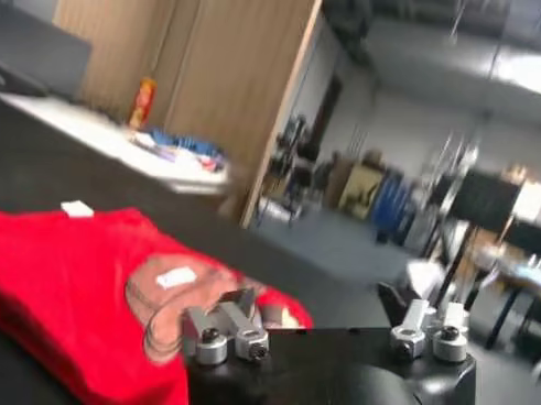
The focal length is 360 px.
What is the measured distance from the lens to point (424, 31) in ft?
14.363

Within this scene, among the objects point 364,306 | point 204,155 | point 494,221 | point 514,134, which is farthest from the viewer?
point 514,134

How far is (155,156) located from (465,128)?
18.149 feet

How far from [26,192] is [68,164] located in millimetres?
159

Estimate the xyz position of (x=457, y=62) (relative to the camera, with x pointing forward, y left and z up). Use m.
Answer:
(4.284, -2.298, 1.725)

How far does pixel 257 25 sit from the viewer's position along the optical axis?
1550 mm

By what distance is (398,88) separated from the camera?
5528 mm

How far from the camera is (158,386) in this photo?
228 mm

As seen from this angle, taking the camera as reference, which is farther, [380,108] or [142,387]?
[380,108]

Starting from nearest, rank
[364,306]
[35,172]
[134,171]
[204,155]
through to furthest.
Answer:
[364,306] → [35,172] → [134,171] → [204,155]

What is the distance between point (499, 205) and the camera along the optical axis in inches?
72.66

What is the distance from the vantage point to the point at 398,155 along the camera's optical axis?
558.4cm

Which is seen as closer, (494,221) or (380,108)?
(494,221)

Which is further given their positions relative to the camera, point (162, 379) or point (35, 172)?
point (35, 172)

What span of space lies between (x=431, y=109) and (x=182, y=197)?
565.8cm

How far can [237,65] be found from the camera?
1.598 meters

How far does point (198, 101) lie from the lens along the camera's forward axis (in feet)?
5.460

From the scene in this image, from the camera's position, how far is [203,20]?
160.6 cm

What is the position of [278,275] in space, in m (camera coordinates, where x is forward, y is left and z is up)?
(0.453, -0.010, -0.091)

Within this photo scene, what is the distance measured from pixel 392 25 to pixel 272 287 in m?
4.948

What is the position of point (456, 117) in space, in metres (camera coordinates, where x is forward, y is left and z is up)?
(5.330, -2.843, 1.305)

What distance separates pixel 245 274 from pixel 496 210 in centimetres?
189.2

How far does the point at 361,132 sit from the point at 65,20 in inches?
185.47
